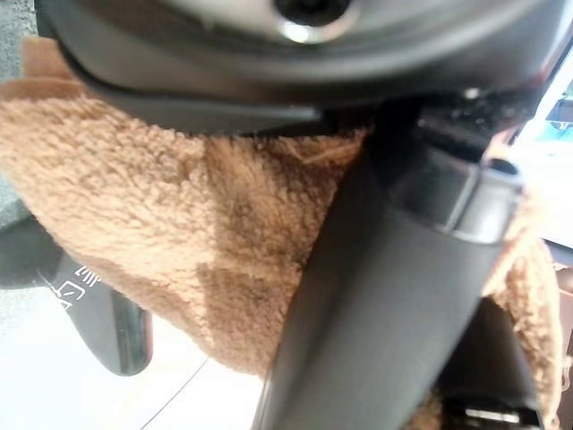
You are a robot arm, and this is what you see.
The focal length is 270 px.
Prompt: What's the camera depth reading for point (228, 97) (cm)?
Response: ~5.2 cm.

Prompt: What's the camera depth reading for point (17, 170) (cm)?
Response: ~7.4 cm.

Prompt: What's the camera depth reading for point (544, 303) (cm)?
Response: ~7.3 cm.

Prompt: What's the camera depth reading for point (520, 319) (cm)?
Response: ~7.5 cm.

Prompt: What's the camera depth reading for point (13, 149) (cm)?
Response: ~7.3 cm.

Prompt: What's the camera depth reading for point (318, 353) (cm)?
Response: ~6.3 cm.

